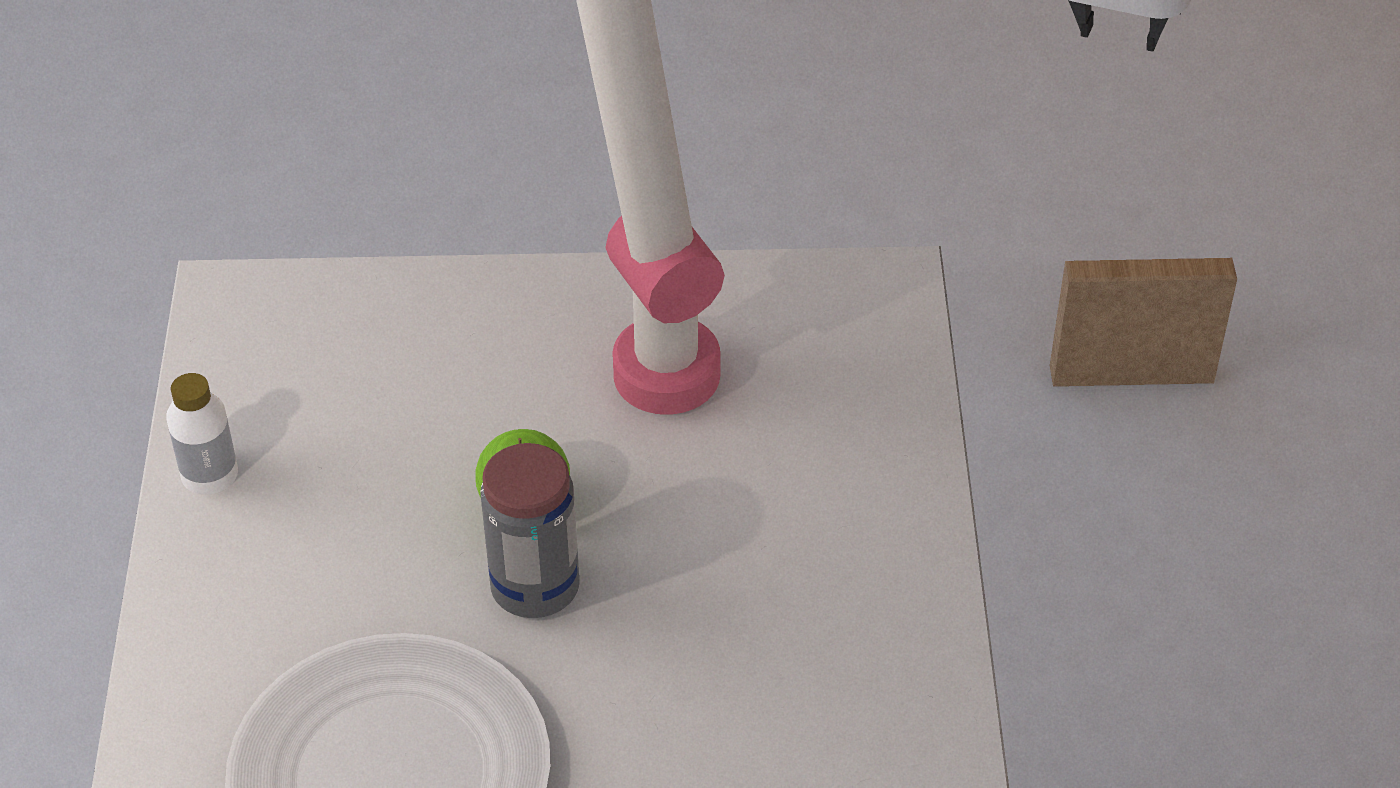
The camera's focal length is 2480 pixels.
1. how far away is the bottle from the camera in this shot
2.0 m
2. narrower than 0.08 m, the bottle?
Yes
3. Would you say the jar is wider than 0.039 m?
Yes
